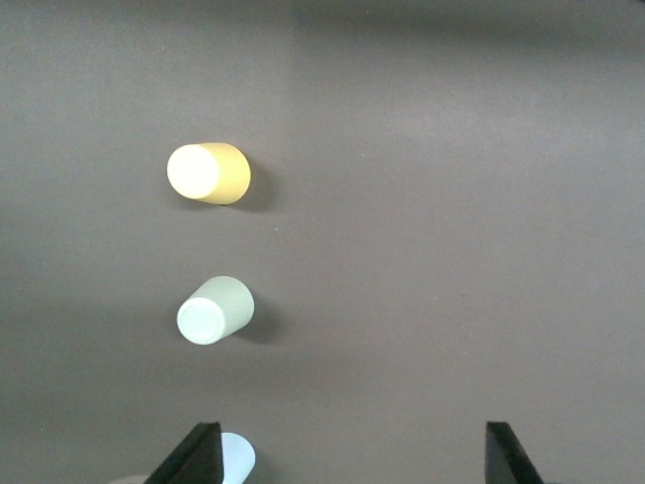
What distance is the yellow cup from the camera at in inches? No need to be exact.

Approx. 19 inches

